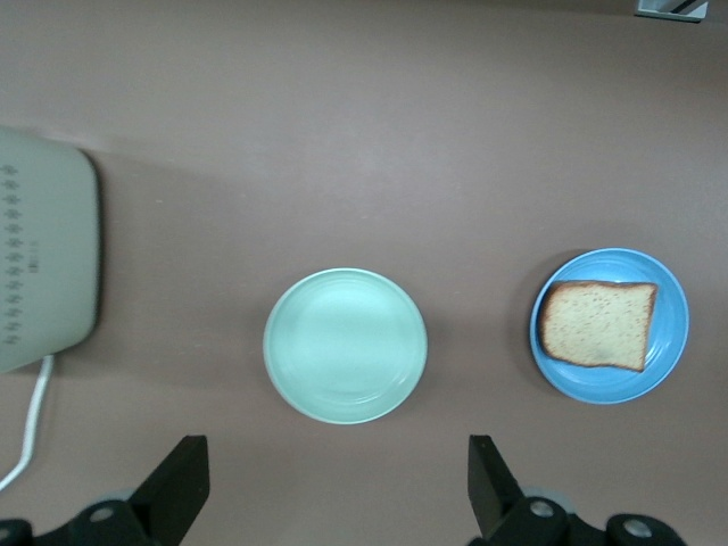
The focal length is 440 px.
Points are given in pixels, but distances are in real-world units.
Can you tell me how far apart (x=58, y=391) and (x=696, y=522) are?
0.88 m

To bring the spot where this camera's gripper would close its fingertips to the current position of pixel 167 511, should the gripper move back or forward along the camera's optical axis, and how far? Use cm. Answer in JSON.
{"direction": "back", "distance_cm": 4.4}

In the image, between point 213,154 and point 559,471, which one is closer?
point 213,154

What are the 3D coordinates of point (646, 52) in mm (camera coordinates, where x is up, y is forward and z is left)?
(273, 529, -338)

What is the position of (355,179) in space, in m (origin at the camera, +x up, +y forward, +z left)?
(0.122, 0.545, 0.015)

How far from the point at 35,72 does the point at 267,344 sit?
0.43 metres

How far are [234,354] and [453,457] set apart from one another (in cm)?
32.0

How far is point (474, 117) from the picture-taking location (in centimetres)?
53.8

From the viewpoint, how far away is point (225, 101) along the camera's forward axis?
0.53 metres

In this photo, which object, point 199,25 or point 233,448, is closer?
point 199,25

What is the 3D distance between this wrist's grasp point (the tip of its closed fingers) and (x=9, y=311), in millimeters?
408

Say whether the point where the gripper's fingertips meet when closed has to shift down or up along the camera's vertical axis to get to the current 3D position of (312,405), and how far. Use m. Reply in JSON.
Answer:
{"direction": "down", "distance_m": 0.101}

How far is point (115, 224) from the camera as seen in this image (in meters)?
0.55

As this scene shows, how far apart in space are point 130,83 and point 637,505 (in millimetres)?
857

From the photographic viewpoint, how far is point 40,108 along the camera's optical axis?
0.53 m

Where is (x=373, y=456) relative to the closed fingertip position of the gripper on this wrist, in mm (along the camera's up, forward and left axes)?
(-176, 422, -18)

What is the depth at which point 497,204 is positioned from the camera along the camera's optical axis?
54.9cm

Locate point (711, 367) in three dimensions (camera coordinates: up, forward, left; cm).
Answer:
(-11.8, 57.3, -45.1)

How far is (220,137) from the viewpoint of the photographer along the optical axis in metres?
0.54

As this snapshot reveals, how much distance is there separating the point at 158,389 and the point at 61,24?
46.1 centimetres

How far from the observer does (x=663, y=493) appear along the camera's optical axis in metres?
0.59

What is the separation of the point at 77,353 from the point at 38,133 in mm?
279

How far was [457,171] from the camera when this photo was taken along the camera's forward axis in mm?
545

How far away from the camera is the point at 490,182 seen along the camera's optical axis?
54.6 centimetres
